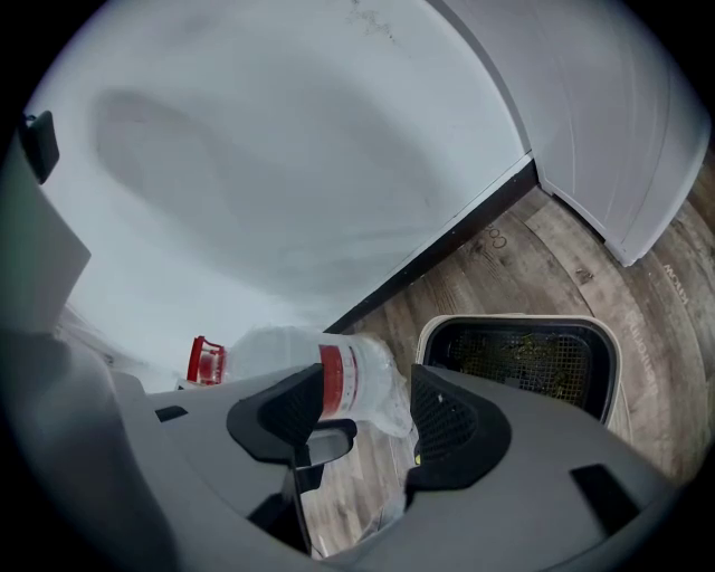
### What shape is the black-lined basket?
It is a rectangle with rounded corners.

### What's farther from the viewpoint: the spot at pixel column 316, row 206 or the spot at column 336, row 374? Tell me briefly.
It's the spot at column 336, row 374.

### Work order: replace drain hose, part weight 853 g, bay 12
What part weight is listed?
853 g

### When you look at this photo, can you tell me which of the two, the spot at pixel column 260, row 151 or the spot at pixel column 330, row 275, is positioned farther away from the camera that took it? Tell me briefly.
the spot at pixel column 330, row 275

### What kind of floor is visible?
Wood-look flooring

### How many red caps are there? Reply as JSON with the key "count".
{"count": 1}

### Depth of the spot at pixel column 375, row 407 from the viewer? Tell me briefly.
16.7 inches or so.

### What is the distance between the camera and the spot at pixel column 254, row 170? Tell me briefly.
It's about 8.4 inches away.

